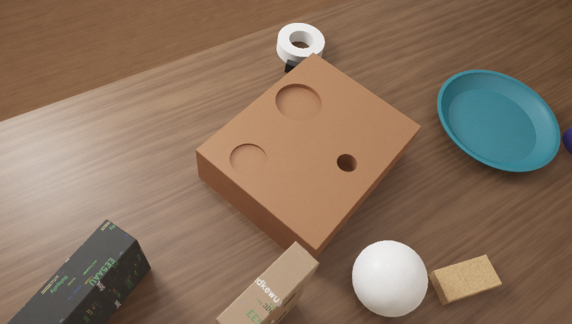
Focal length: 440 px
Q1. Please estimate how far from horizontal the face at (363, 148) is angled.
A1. 0°

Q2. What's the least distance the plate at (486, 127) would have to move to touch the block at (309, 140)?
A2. 0.05 m

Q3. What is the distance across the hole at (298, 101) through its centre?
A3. 0.05 m

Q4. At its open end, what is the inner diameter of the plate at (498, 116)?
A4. 0.14 m

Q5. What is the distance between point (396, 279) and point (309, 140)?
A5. 0.16 m

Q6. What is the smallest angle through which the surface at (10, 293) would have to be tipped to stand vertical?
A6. 90°

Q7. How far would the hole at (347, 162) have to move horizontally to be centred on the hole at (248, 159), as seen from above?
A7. 0.10 m

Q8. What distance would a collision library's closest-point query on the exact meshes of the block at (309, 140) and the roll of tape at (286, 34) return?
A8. 0.03 m

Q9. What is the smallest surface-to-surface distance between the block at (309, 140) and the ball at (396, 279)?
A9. 0.03 m

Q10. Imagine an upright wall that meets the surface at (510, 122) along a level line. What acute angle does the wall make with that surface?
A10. 90°

